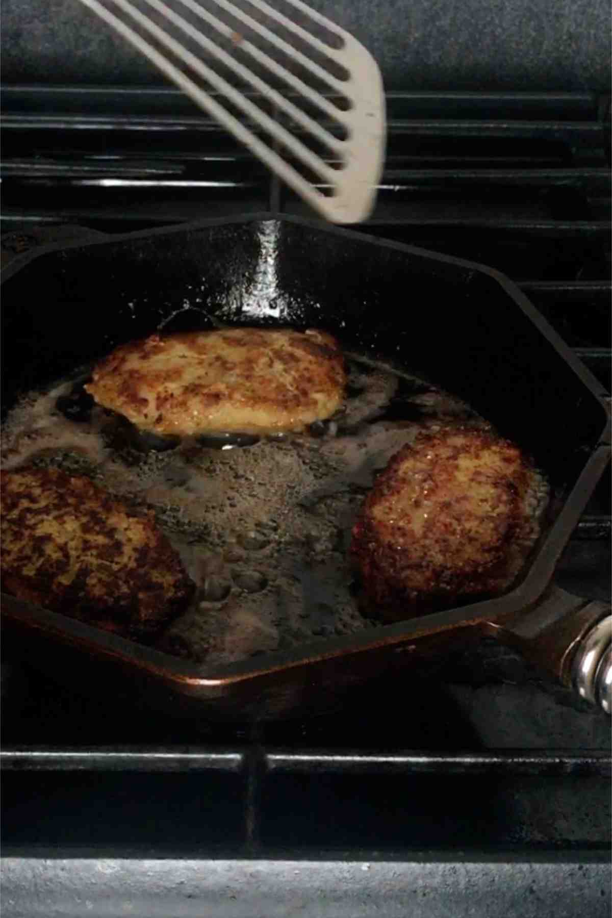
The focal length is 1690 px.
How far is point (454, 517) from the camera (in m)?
0.642
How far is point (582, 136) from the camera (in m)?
0.854
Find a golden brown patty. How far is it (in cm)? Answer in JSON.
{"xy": [223, 381], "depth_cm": 70.1}
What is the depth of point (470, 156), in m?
0.866
